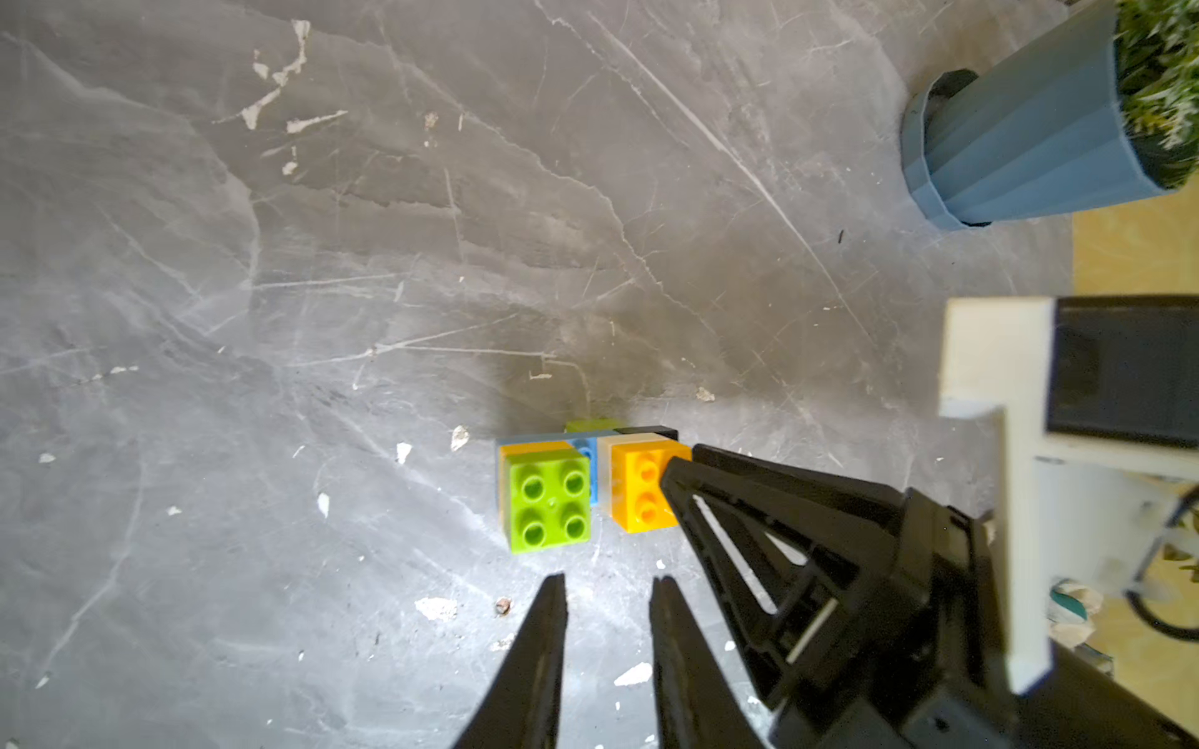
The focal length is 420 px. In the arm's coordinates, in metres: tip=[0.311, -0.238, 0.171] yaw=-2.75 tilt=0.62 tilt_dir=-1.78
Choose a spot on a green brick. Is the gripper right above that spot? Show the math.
Green brick: pixel (543, 479)
Going straight down, the gripper lands at: (543, 520)
Gap right in the image ≈ 0.000 m
Gap up in the image ≈ 0.013 m
Image right, in the arm's axes = (cos(yaw), sin(yaw)) = (cos(-2.75), sin(-2.75)) = (-0.924, -0.382)
Image up, in the arm's axes = (-sin(yaw), cos(yaw)) = (0.382, -0.924)
Move = gap right · image right + gap up · image up = 0.000 · (-0.924, -0.382) + 0.013 · (0.382, -0.924) = (0.005, -0.012) m
Target = tip + move = (0.311, -0.238) + (0.005, -0.012) = (0.316, -0.250) m
Length of the move = √(0.005² + (-0.012)²) = 0.013 m
Lined up (within 0.02 m)? 0.013 < 0.02, so yes
